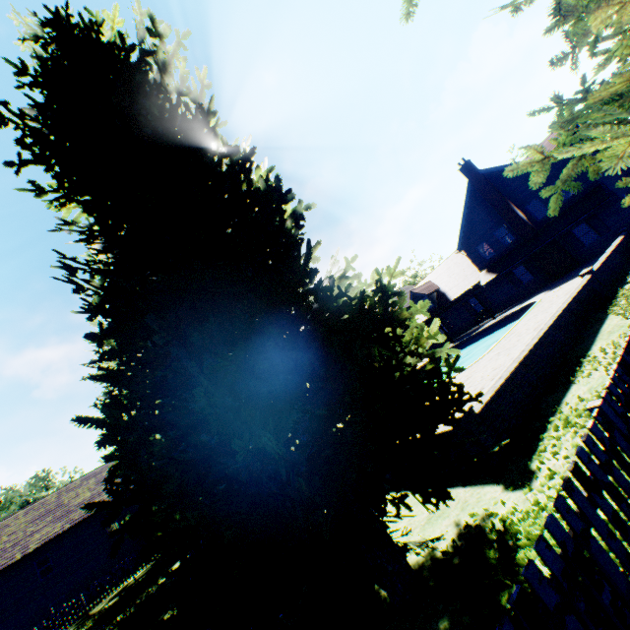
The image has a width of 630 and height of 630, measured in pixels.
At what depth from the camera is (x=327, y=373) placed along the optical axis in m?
3.78

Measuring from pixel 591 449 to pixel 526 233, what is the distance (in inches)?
1109

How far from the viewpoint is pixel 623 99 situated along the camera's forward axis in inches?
95.4

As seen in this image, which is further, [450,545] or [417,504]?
[417,504]

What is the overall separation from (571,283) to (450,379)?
20921 mm

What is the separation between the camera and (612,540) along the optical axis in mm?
2146

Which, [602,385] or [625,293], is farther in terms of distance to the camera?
[625,293]

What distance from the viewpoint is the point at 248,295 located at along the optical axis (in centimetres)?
537

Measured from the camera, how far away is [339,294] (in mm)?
4664

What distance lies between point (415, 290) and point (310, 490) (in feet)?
114

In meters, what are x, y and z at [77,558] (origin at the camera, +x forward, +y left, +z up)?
(27.31, 20.61, -21.12)

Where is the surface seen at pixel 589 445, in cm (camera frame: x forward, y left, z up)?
(254, -221, -105)

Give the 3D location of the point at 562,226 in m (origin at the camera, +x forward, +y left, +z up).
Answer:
(23.03, -18.10, 6.44)

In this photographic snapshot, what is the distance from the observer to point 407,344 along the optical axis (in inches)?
192

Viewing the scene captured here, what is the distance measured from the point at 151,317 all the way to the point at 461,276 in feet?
113

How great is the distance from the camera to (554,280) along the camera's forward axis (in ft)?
81.9

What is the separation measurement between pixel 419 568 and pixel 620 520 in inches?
134

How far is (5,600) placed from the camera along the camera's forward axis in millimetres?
24672

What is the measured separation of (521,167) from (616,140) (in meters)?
2.14

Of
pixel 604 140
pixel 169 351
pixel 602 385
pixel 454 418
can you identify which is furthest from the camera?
pixel 602 385

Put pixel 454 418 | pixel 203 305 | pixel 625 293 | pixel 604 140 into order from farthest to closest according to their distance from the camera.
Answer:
pixel 625 293 > pixel 203 305 > pixel 454 418 > pixel 604 140

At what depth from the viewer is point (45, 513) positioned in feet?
98.2

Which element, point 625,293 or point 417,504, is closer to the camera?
point 417,504
